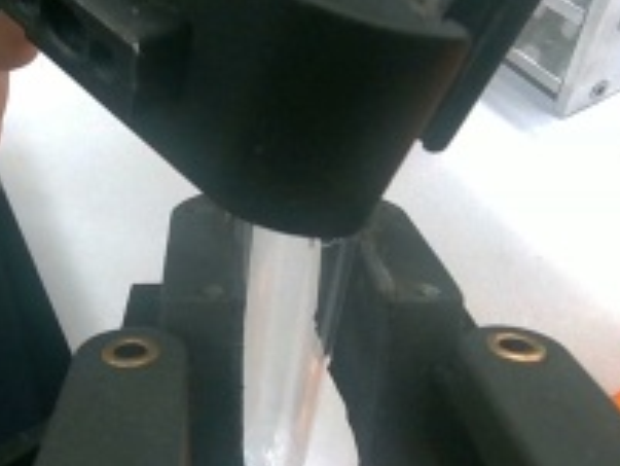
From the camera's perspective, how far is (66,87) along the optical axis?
302 mm

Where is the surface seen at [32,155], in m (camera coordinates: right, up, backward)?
(-0.118, 0.033, -0.275)

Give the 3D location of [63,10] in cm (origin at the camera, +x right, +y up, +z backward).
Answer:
(-2.4, 2.1, -6.2)

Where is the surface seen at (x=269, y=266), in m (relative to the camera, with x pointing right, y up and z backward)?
(-0.005, -0.004, -0.084)

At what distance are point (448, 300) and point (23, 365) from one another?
0.253 metres

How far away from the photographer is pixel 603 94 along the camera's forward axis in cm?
28.4

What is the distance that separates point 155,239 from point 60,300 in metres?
0.041

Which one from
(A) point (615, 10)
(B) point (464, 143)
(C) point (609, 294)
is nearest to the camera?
(C) point (609, 294)

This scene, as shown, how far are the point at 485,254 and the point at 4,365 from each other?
8.02 inches

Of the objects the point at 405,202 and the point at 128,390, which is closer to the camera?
the point at 128,390

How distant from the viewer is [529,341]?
7.8 centimetres

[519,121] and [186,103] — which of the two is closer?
[186,103]

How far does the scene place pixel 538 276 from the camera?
231 mm

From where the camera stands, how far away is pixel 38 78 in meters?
0.308

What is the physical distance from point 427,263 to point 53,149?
231 mm

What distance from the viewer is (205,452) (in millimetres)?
80

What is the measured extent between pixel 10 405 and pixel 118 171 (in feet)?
0.363

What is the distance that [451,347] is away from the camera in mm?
80

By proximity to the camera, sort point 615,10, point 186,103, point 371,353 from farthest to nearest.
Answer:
point 615,10
point 371,353
point 186,103

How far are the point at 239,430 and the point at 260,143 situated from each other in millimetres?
42

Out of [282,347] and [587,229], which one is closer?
[282,347]

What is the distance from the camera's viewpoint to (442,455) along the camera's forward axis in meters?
0.080

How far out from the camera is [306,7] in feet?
0.143
